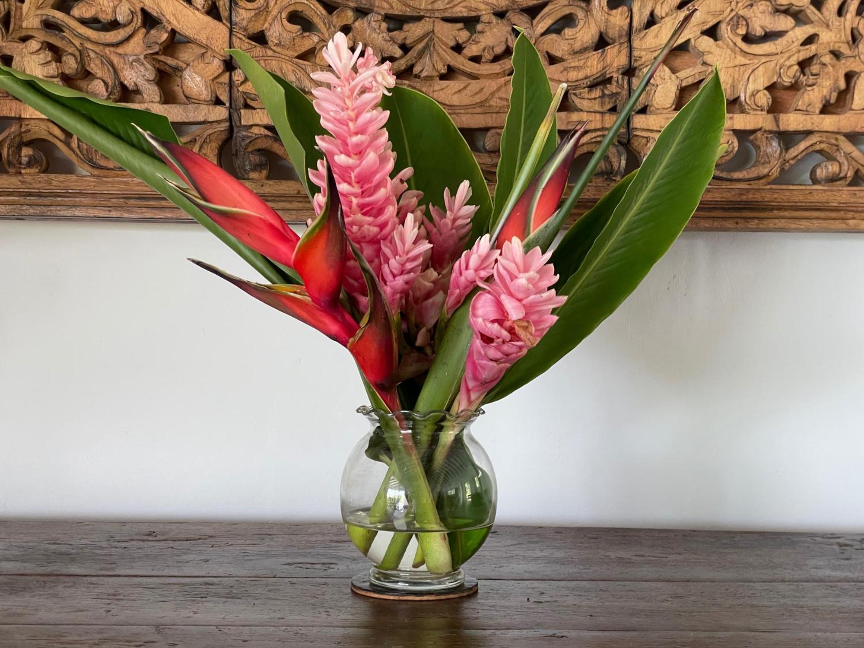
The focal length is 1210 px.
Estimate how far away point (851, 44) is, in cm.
136.4
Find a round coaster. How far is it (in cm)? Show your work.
Position in the image: (398, 595)
Edge pixels: (351, 588), (476, 592)
Size in pixels = √((476 − 351)² + (592 − 588)²) = 125 px
Real size ≈ 10.9 cm
Depth = focal length × real size / size in pixels = 1210 × 10.9 / 125 = 105.5 cm
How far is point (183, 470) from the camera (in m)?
1.374
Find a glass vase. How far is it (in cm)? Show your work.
Position in the image: (417, 498)
Edge pixels: (417, 592), (419, 412)
Size in pixels = √((419 − 417)² + (592 − 412)²) = 180 px
Real size ≈ 15.3 cm
Depth = focal length × real size / size in pixels = 1210 × 15.3 / 180 = 102.8 cm
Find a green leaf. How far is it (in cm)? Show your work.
Position in the image: (633, 230)
Edge pixels: (490, 401), (724, 97)
Size in pixels = √((724 − 490)² + (401 − 97)²) = 384 px
Real size ≈ 31.8 cm
Depth = focal length × real size / size in pixels = 1210 × 31.8 / 384 = 100.2 cm
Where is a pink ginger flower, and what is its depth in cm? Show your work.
Position in the image: (358, 151)
Edge pixels: (343, 34), (363, 306)
Size in pixels = √((363 − 343)² + (306 − 34)²) = 273 px
Real size ≈ 21.1 cm
Depth = focal length × real size / size in pixels = 1210 × 21.1 / 273 = 93.5 cm
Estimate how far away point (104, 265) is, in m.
1.368
